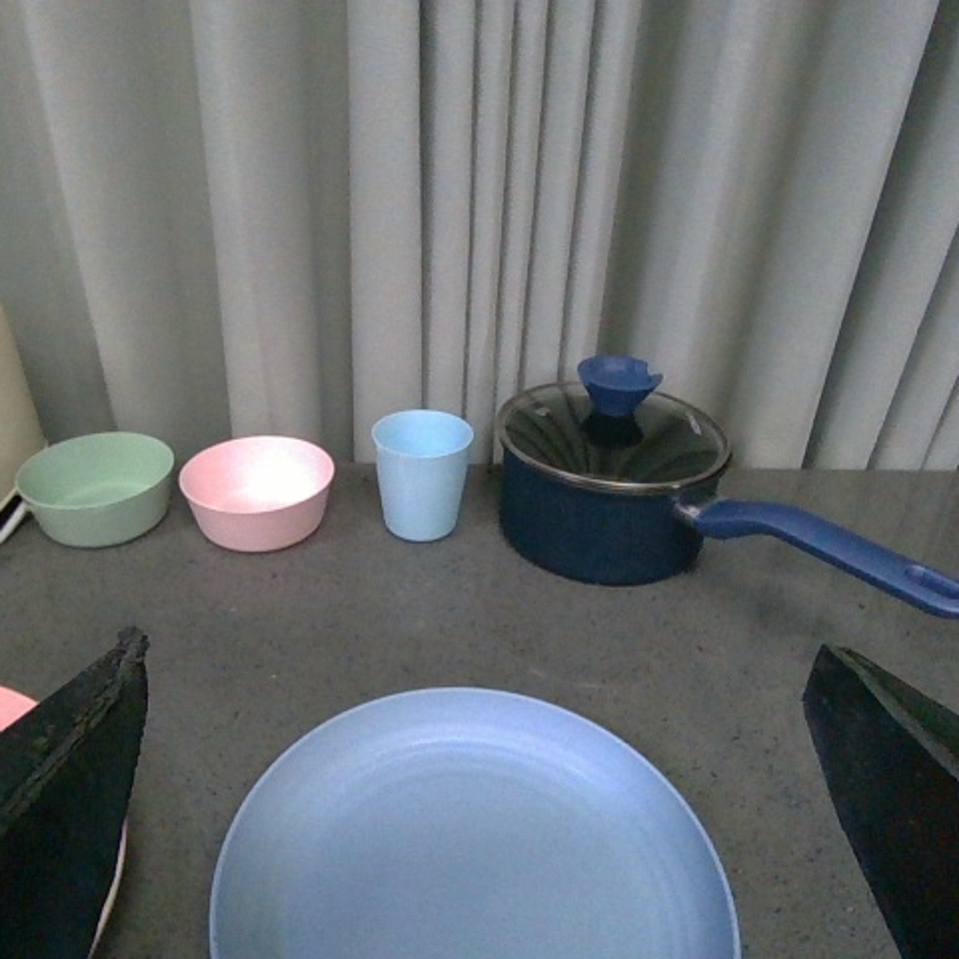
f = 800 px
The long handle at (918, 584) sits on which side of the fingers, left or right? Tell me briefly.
Right, I think.
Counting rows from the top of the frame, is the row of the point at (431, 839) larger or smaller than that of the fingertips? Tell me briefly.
The row number is larger for the point at (431, 839).
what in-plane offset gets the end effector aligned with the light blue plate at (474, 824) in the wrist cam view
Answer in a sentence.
Shift it 0.02 metres to the right and 0.27 metres down.
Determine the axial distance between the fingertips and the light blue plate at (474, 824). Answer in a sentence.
I'd say 0.18 metres.
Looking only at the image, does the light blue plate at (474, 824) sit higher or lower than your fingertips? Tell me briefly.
The light blue plate at (474, 824) is lower in the image.
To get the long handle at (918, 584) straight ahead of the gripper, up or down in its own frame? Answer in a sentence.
In the end effector's frame, pointing straight at the long handle at (918, 584) requires the gripper to move down.
